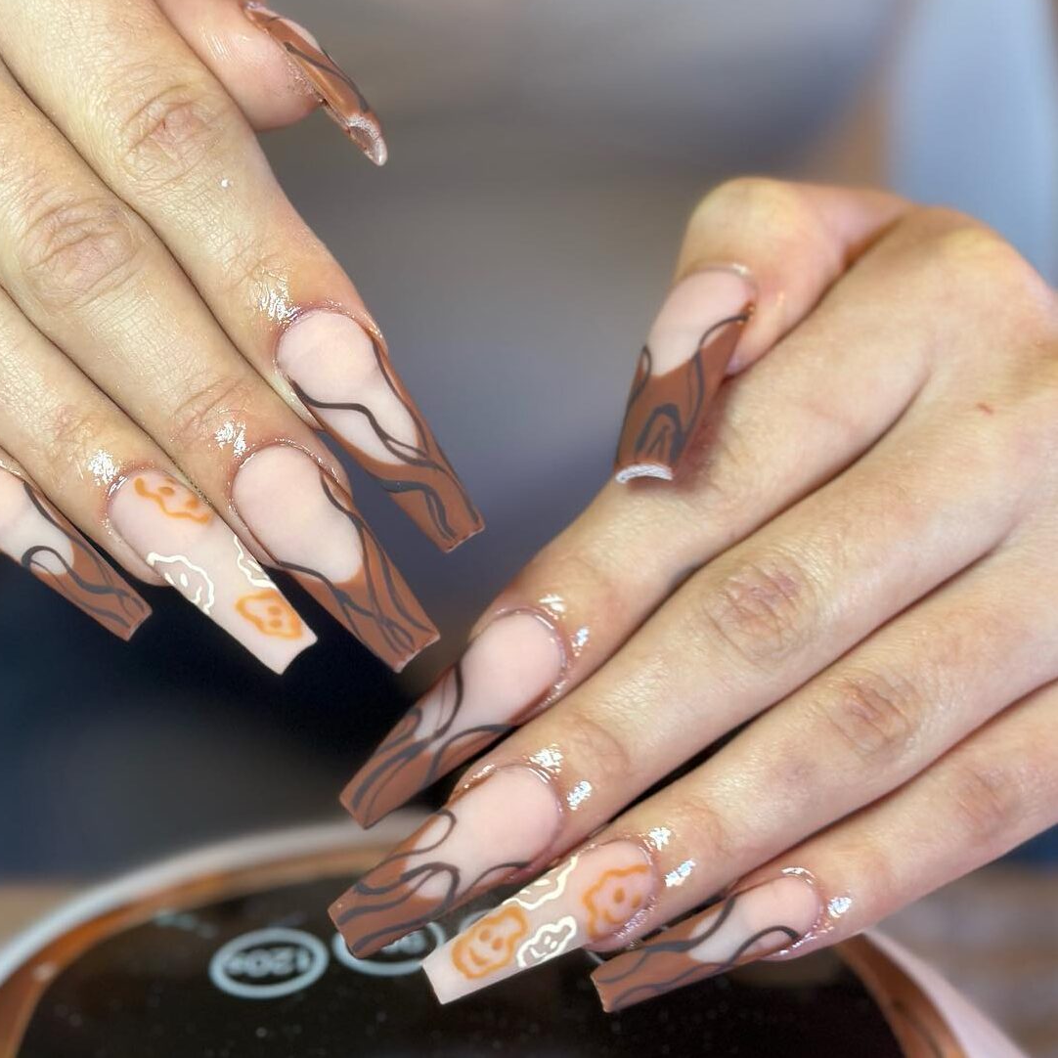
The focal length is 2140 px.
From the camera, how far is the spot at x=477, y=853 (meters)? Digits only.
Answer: 0.281
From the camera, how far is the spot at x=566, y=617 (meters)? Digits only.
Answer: 0.296
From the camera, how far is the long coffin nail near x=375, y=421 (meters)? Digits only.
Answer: 0.279
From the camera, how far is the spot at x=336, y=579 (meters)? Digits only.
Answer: 0.278
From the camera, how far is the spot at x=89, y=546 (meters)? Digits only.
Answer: 0.284
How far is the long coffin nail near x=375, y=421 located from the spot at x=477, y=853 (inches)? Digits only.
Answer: 2.3
